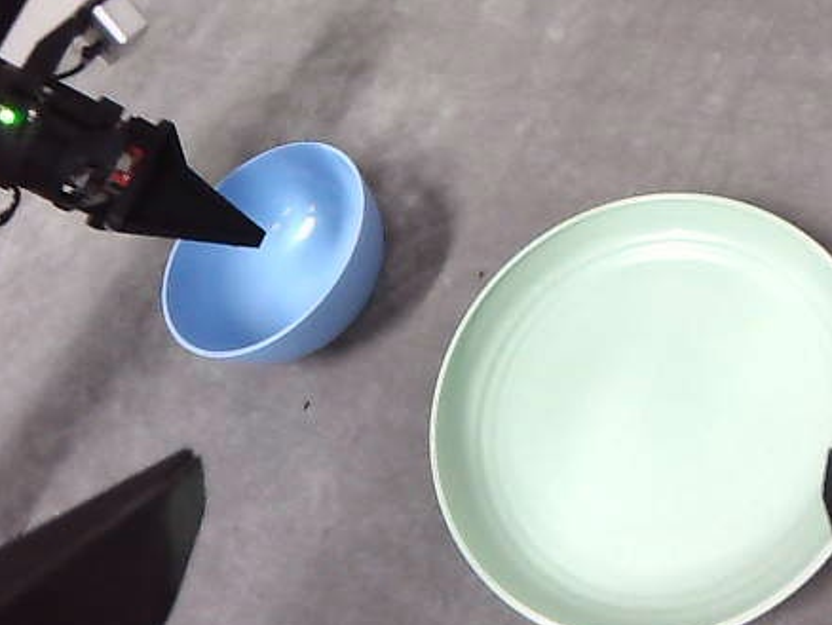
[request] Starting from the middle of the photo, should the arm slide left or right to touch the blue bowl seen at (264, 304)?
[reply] Left
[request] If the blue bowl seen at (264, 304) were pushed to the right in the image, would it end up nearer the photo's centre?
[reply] Yes
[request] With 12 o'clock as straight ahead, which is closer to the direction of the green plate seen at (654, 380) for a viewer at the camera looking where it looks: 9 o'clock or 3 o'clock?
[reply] 3 o'clock
